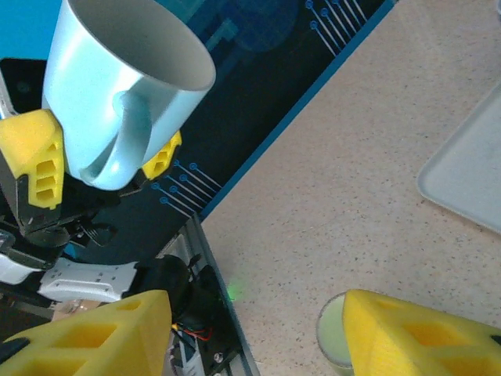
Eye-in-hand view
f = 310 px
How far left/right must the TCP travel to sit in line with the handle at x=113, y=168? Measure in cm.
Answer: Estimate: 6.3 centimeters to the left.
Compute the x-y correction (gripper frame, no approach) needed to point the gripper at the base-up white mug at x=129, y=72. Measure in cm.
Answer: Go 5.7 centimeters to the left and 5.9 centimeters up.
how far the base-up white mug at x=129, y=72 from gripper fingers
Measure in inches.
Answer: Distance is 4.5 inches.
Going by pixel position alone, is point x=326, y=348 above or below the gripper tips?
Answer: Point x=326, y=348 appears below the gripper tips in the shot.
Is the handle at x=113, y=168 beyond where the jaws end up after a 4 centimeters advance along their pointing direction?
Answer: Yep
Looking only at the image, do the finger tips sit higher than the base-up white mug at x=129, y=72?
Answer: Nope.
